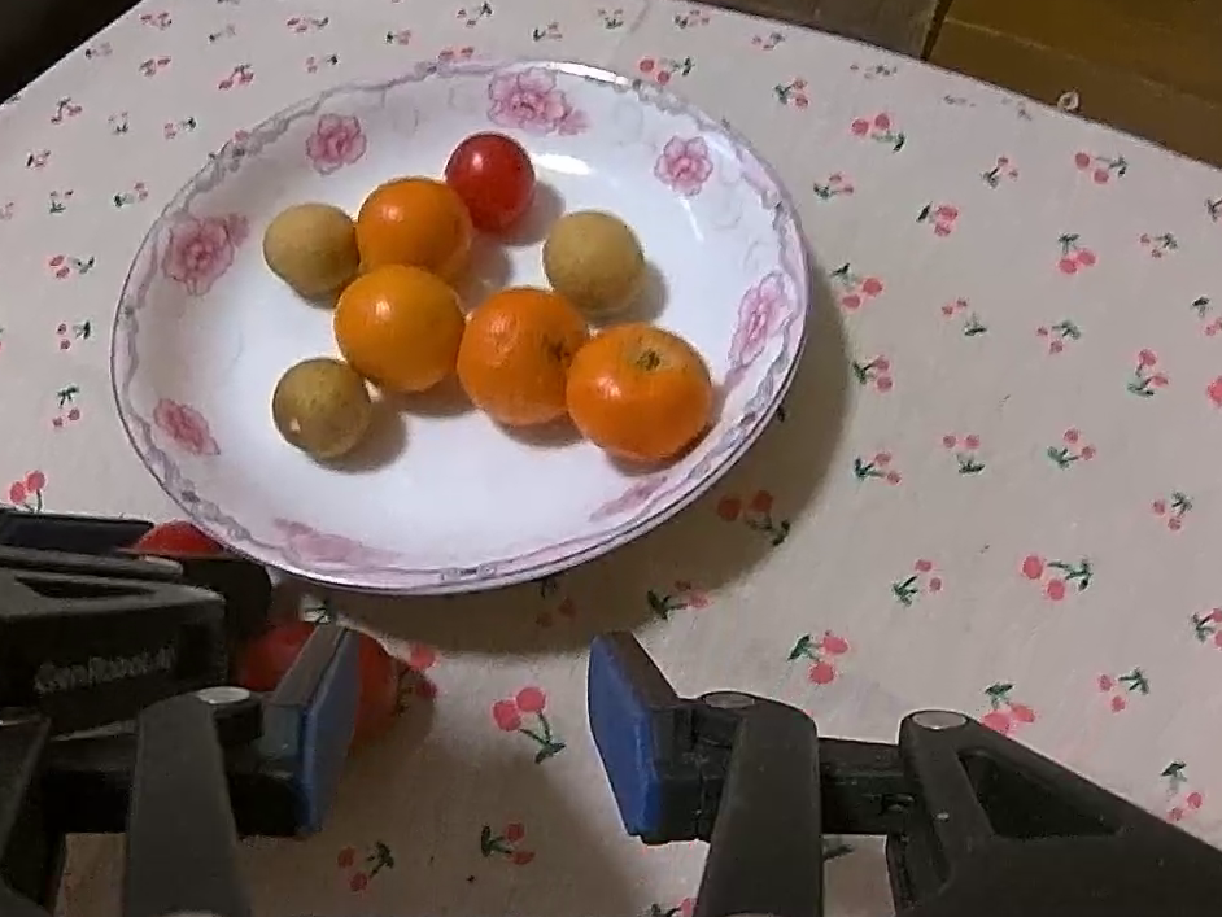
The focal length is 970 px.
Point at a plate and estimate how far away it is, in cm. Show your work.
Position in the image: (443, 501)
Opposite edges: (123, 421), (801, 232)
Span in the image = sqrt((801 - 123)^2 + (421 - 232)^2) = 704 px
Real span ≈ 17.9 cm
Depth = focal length * real span / span in the image = 970 * 17.9 / 704 = 24.7 cm
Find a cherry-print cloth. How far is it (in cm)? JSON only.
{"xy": [1120, 459], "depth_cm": 21.9}
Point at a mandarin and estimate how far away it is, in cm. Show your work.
Position in the image: (522, 337)
Opposite edges: (499, 423), (539, 289)
Span in the image = sqrt((539 - 499)^2 + (423 - 289)^2) = 140 px
Real span ≈ 3.4 cm
Depth = focal length * real span / span in the image = 970 * 3.4 / 140 = 23.6 cm
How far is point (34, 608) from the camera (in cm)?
11.7
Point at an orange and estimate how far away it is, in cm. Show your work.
Position in the image: (637, 384)
Opposite edges: (567, 393), (712, 393)
Span in the image = 712 - 567 = 145 px
Real span ≈ 3.3 cm
Depth = focal length * real span / span in the image = 970 * 3.3 / 145 = 22.1 cm
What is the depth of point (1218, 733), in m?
0.173
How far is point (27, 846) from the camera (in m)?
0.069
